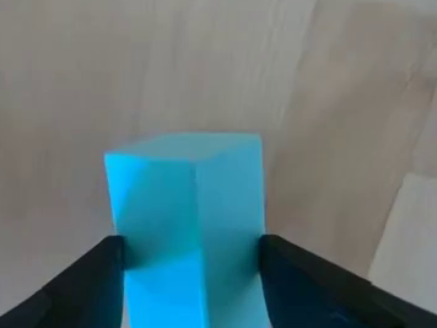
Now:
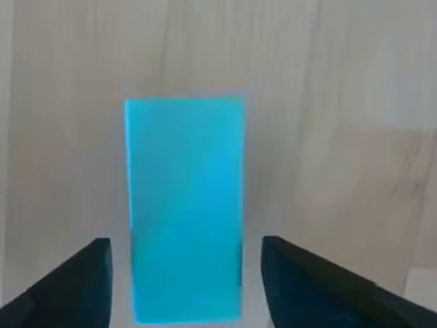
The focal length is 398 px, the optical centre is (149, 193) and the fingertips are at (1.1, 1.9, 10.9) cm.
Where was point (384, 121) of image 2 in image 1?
[407, 2]
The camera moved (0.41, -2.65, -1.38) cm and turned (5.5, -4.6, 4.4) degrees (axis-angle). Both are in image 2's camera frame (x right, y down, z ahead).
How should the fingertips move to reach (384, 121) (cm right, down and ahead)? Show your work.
Match in image 1: (407, 2)
Lens distortion: small
Without the rotation = (407, 2) rotated by (-5.5, 4.6, -4.4) degrees = (428, 18)
Shift in y = 18 - 121 = -103 px
Pixels from centre = 18 - 193 = -175 px
Depth = (focal length · move down - pixels from centre · move ahead) / shift = (398 · (-2.65) - (-175) · (-1.38)) / (-103) = (-1054.7 - 241.5) / (-103) = -1296.2 / (-103) = 12.6 cm
Right of the camera = (x - centre x) · depth / focal length = (384 - 149) · 12.6 / 398 = 7.4 cm
Down from the camera = (y - centre y) · depth / focal length = (121 - 193) · 12.6 / 398 = -2.3 cm
From the fingertips = (right, down, depth) - fingertips = (7.4, -2.3, 12.6) - (1.1, 1.9, 10.9) = (6.3, -4.2, 1.7) cm
Would closing now pinch that exact spot? no
